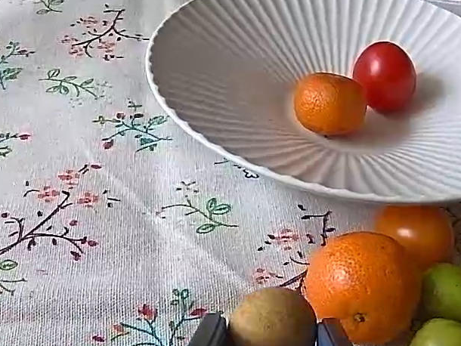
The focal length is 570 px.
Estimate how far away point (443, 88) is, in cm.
30.9
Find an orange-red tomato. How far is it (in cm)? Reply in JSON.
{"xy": [416, 233], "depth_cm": 21.6}
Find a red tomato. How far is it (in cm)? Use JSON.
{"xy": [386, 76], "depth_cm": 28.9}
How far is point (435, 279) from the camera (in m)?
0.204
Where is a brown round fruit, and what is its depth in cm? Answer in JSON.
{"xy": [272, 344], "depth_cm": 14.2}
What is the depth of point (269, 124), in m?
0.274
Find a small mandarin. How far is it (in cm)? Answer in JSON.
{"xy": [329, 103], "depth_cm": 26.5}
